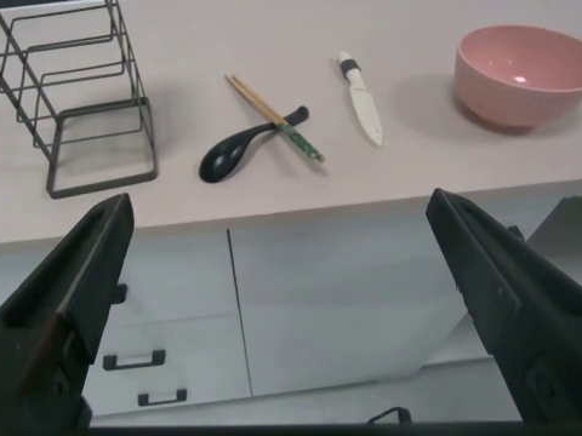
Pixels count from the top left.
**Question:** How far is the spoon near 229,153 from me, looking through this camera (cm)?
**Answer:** It's 40.3 centimetres away.

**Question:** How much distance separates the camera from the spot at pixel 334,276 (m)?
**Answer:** About 0.531 metres.

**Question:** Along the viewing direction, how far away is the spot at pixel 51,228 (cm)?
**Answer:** Somewhere near 35.4 centimetres.

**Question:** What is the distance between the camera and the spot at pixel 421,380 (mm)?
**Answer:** 1054 millimetres.

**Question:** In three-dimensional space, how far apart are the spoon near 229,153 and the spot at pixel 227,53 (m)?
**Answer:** I'd say 0.273 metres.

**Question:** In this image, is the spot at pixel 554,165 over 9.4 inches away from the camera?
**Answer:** yes

